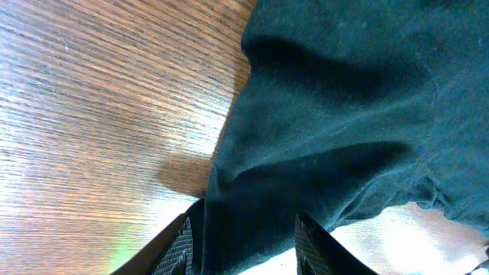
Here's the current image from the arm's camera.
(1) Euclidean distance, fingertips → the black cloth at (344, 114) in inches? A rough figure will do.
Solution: 2 inches
